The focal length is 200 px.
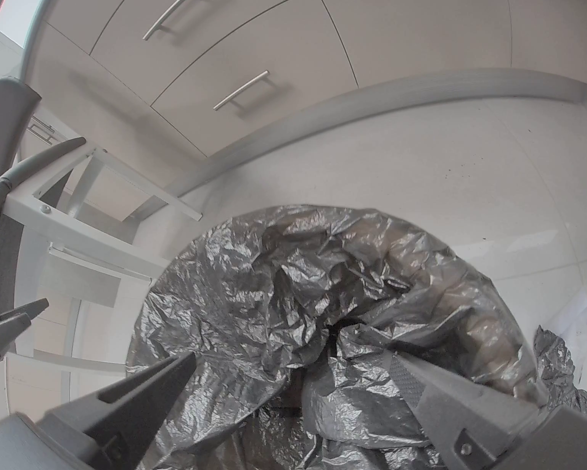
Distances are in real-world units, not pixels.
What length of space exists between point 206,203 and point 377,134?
57.1 cm

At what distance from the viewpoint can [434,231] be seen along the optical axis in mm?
285

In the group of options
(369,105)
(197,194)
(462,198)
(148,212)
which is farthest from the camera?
(148,212)

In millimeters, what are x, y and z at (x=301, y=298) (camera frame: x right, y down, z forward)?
(4, 30, 90)

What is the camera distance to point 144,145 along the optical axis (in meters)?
0.500

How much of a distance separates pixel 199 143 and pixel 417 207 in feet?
1.866

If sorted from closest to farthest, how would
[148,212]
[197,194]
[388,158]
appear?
[388,158] < [197,194] < [148,212]

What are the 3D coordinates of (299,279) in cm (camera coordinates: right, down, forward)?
(0.3, 2.0, 8.7)

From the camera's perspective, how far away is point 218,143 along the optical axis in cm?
52.3

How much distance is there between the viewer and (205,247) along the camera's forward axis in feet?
0.339

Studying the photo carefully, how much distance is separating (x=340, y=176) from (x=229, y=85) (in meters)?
0.323

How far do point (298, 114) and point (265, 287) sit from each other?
1.772ft

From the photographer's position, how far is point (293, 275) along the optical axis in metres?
0.088

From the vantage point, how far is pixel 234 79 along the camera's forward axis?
0.364 m

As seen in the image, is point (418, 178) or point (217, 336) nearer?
point (217, 336)

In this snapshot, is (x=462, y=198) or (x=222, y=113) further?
(x=222, y=113)

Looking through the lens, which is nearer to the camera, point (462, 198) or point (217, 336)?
point (217, 336)

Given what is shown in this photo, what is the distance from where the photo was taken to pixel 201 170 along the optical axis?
68.6cm

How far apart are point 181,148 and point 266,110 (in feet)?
0.947

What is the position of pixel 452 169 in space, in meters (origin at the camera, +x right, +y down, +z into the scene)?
(0.302, -0.131, 0.311)

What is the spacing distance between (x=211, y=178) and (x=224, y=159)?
12.6 cm

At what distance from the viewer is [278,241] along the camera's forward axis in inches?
3.53

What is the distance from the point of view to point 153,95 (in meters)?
0.367
